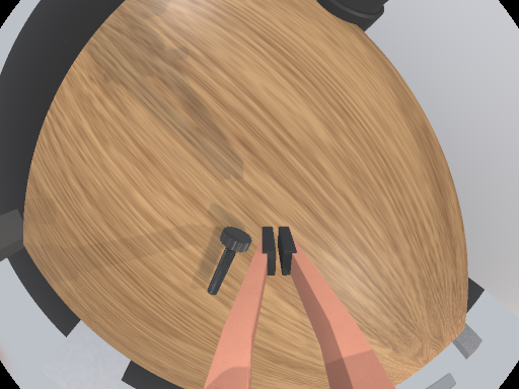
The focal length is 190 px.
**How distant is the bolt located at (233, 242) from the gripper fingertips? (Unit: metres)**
0.042 metres

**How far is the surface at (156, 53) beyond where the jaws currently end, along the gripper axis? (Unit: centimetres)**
5.1 centimetres

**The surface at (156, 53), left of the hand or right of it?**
left

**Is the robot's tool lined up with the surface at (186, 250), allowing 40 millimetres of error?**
nope

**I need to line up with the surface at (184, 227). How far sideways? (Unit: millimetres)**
89 millimetres left

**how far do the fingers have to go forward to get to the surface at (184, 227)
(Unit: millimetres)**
46 millimetres

